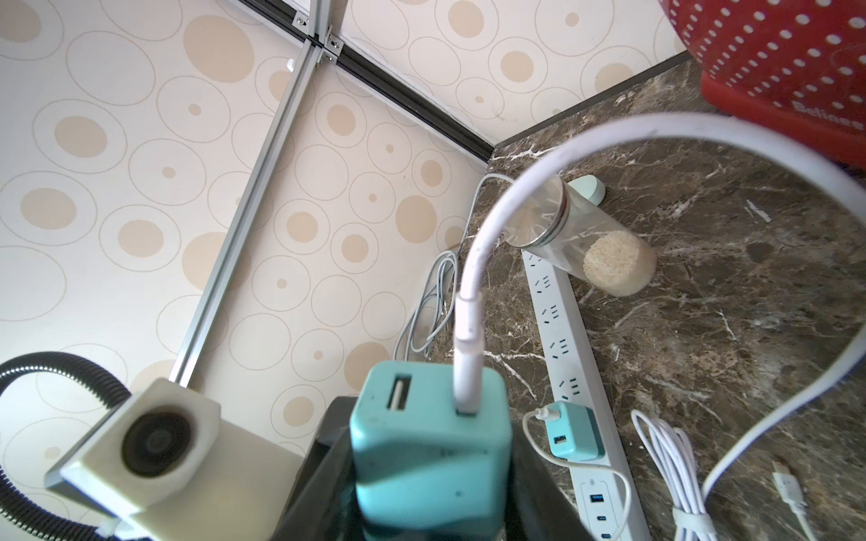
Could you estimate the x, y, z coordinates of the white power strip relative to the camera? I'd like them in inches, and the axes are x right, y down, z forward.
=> (6.0, 4.0, 12.8)
